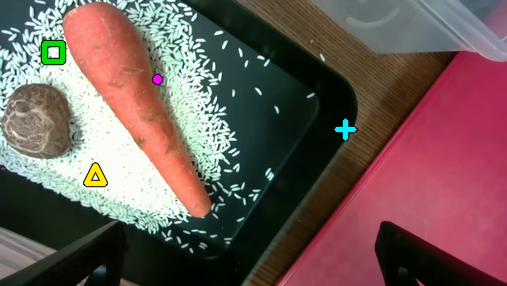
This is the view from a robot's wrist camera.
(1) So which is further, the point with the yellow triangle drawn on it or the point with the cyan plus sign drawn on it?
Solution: Depth comparison of the point with the yellow triangle drawn on it and the point with the cyan plus sign drawn on it: the farther is the point with the yellow triangle drawn on it.
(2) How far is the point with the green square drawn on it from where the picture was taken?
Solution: The point with the green square drawn on it sits 0.168 m from the camera.
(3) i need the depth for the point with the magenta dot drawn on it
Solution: The point with the magenta dot drawn on it appears at a camera distance of 0.177 m.
